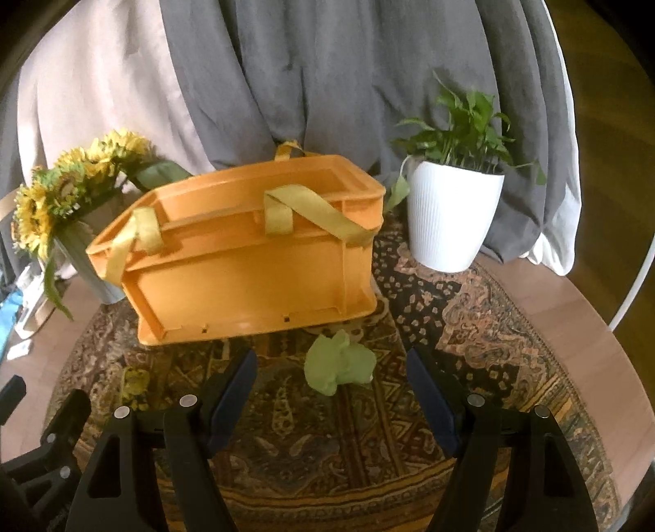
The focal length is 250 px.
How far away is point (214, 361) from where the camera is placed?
0.774 feet

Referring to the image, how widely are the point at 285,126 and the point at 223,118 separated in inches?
4.14

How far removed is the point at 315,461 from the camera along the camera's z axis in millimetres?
159

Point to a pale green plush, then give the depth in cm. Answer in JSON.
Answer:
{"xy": [340, 361], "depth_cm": 19.6}

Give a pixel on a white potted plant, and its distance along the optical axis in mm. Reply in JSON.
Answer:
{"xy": [450, 217], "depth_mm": 282}

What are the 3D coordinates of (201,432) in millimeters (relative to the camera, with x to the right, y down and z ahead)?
(-40, 47, 61)

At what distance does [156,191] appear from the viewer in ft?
0.962

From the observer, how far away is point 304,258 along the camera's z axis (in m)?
0.224

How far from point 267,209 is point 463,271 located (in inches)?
11.75

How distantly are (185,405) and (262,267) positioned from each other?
165mm

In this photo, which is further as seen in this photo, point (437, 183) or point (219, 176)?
point (219, 176)

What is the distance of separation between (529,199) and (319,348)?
37.3 centimetres

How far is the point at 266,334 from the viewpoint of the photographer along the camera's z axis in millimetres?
266

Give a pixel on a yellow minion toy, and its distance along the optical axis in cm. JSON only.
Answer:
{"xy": [135, 382], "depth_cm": 17.6}

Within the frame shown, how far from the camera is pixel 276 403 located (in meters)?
0.202

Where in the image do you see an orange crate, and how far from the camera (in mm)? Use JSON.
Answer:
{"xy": [254, 262], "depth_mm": 215}

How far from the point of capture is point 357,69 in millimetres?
264

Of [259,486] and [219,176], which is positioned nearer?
[259,486]

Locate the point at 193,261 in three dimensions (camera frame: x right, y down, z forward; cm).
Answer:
(-12.3, -1.8, 20.1)

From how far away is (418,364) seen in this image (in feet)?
0.316

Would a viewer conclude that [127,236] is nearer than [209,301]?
Yes
